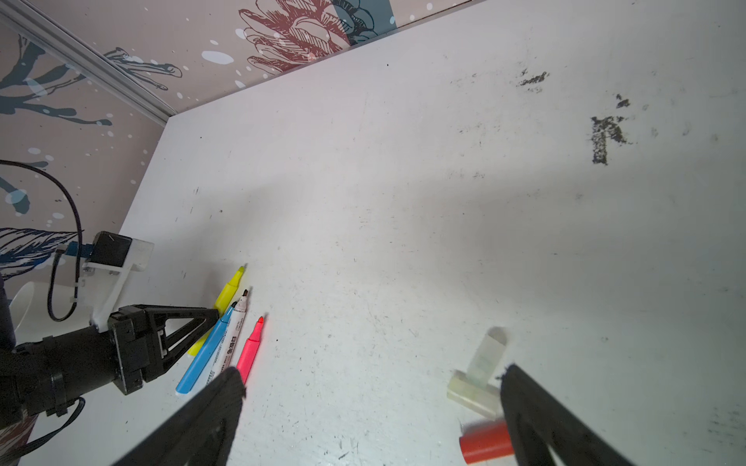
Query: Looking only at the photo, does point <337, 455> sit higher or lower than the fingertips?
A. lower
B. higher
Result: A
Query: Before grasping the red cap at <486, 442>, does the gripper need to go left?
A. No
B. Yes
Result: A
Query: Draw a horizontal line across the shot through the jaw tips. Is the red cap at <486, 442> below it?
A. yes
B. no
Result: A
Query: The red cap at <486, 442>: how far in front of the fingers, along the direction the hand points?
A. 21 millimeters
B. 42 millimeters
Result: B
